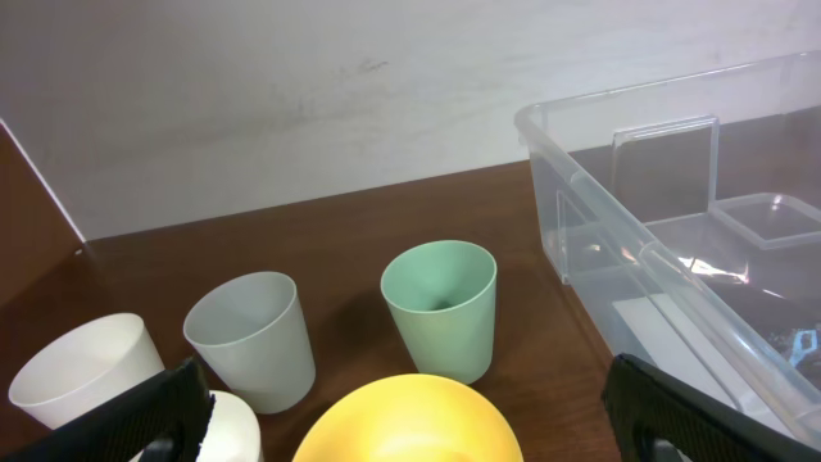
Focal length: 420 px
Lateral offset, tool tip to the green cup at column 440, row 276?
right 0.9 inches
Along the gripper's pointing direction, would the green cup lie beyond a 3.2 inches advance? True or false?
true
